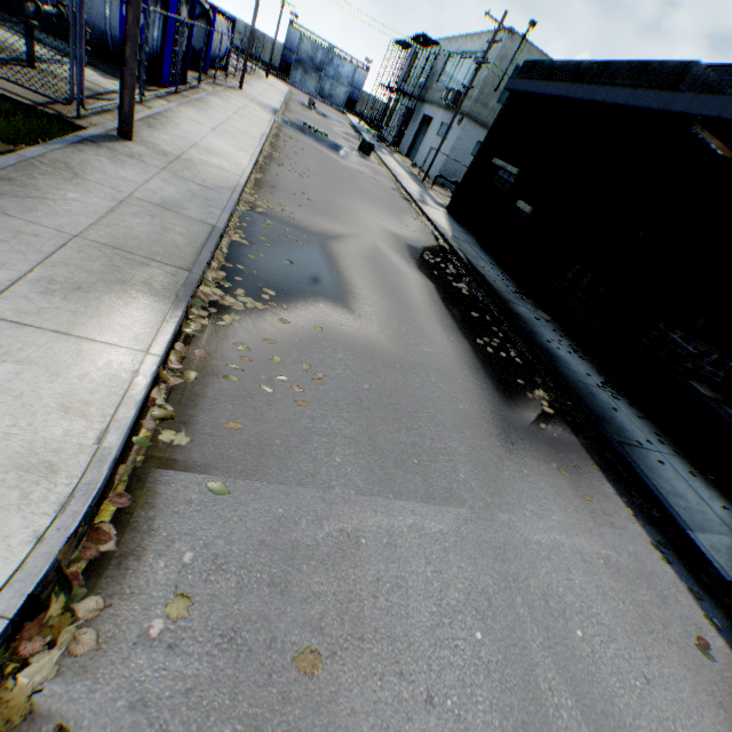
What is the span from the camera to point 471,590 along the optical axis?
3.47 metres

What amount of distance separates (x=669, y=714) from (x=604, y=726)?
92 centimetres

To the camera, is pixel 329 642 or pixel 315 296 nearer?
pixel 329 642

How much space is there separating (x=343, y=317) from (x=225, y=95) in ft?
60.1

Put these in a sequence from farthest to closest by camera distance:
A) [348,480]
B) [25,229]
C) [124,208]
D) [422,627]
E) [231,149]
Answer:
[231,149] > [124,208] > [25,229] > [348,480] > [422,627]

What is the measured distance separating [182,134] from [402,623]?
1212 centimetres

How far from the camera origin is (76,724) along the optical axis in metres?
1.90

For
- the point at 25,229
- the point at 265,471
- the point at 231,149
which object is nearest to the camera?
the point at 265,471

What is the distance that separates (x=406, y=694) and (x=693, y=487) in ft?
23.8

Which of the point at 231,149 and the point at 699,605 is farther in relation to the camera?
the point at 231,149

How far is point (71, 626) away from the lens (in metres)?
2.15

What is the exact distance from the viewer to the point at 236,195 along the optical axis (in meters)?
8.20

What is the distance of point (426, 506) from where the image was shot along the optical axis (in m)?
4.02

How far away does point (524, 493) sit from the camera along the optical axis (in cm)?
491

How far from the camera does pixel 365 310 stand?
7.05 meters

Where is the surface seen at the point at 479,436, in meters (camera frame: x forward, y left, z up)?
(5.48, -1.71, -1.05)

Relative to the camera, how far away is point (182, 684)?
2.18 meters

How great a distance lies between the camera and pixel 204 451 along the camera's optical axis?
3.38 metres

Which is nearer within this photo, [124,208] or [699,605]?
[699,605]

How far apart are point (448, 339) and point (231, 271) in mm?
4428

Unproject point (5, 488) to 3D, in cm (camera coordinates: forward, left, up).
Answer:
(235, 232, -79)

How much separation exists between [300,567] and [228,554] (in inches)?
22.8

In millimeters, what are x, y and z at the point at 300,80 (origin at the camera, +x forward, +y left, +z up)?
(51281, 9215, 39983)
